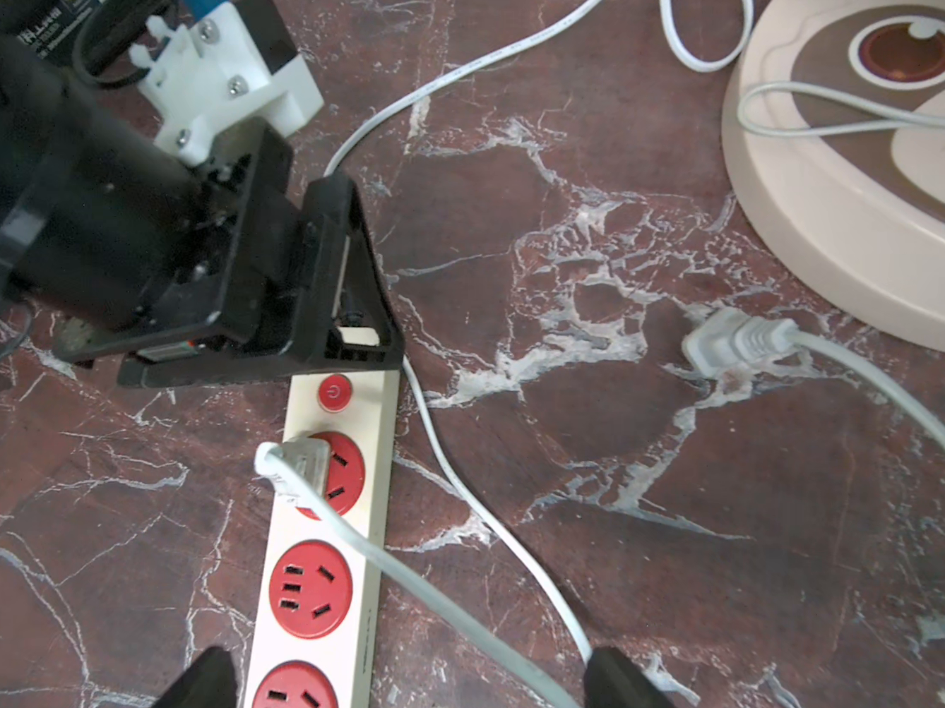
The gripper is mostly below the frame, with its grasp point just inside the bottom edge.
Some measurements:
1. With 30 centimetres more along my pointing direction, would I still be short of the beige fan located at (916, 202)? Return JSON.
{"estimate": false}
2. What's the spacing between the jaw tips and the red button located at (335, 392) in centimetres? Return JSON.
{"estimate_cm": 14.6}
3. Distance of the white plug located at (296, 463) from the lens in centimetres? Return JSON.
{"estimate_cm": 19.8}
